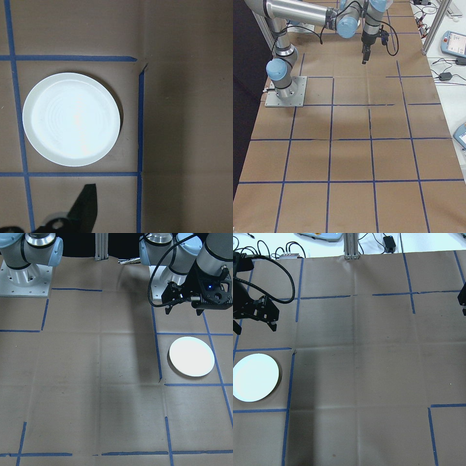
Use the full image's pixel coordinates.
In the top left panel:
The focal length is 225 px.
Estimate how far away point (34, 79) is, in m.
0.424
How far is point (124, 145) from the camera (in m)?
0.458
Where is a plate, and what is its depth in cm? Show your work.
Pixel: (72, 119)
Edge pixels: (22, 119), (120, 119)
Apparent span = 120 - 22 = 98 px
Actual span ≈ 18.6 cm
Distance = focal length × actual span / apparent span = 225 × 18.6 / 98 = 42.7 cm
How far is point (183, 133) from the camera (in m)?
0.455
